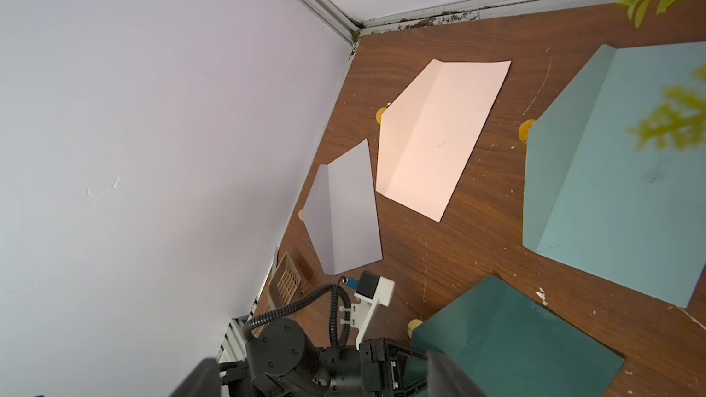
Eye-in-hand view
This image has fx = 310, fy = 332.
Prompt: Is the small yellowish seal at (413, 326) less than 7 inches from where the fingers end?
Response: No.

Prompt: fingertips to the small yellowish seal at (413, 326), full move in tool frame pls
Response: Right 5.6 inches, down 9.8 inches and forward 9.7 inches.

